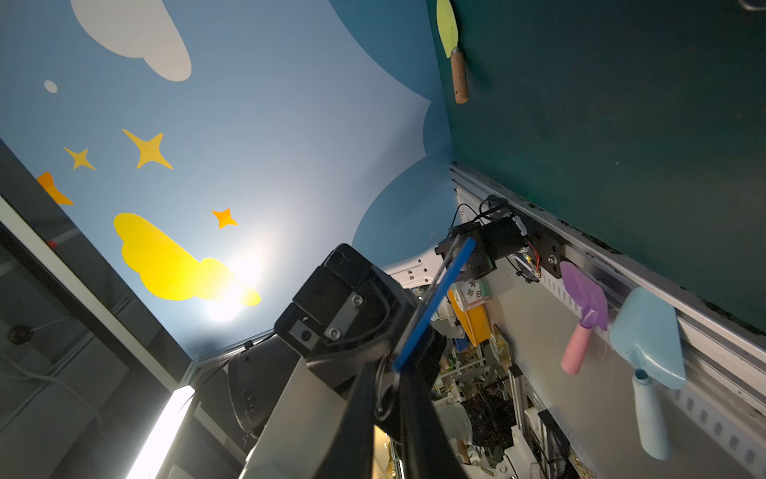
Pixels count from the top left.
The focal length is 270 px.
The trowel seen at (x=644, y=336) lies roughly 336 mm from the fingertips.
